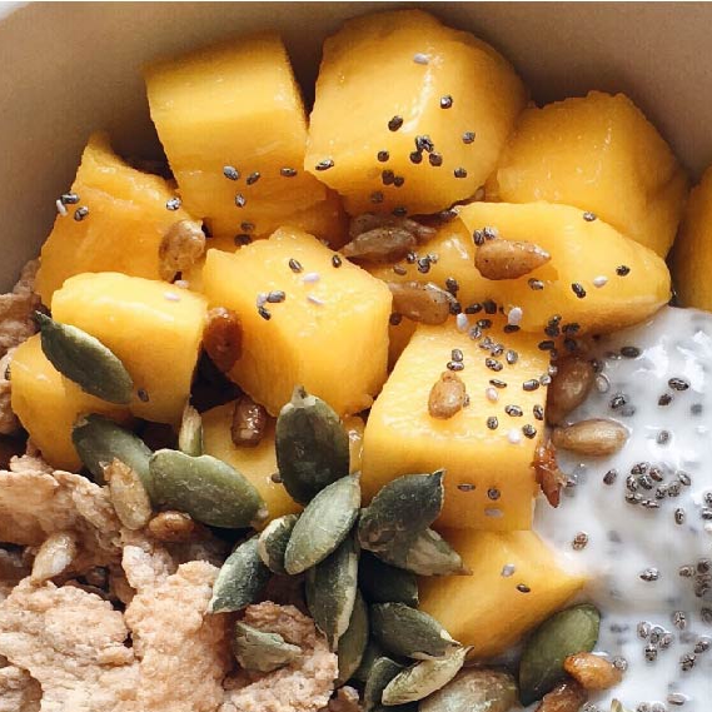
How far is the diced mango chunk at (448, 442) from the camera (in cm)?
31.7
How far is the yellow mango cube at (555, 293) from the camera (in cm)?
32.1
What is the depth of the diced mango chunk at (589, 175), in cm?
32.4
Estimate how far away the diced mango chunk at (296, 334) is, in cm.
31.7
